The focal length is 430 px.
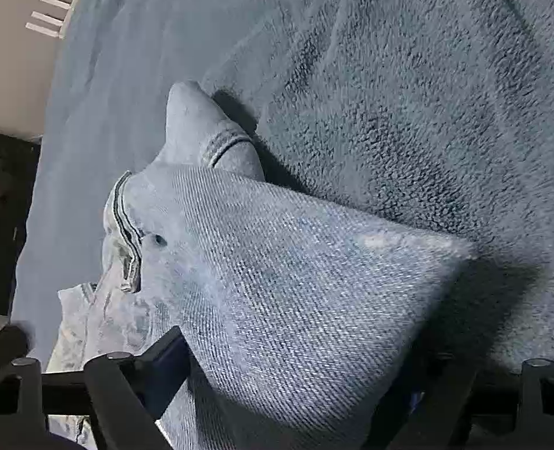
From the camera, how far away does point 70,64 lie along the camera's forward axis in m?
0.630

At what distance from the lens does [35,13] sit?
127.7 cm

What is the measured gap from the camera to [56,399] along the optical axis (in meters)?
0.077

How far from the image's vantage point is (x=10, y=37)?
1.266 meters

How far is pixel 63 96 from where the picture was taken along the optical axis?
2.073ft

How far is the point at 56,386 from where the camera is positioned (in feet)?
0.252

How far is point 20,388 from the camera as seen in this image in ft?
0.227

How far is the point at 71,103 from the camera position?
0.580 meters

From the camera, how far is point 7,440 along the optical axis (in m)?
0.055
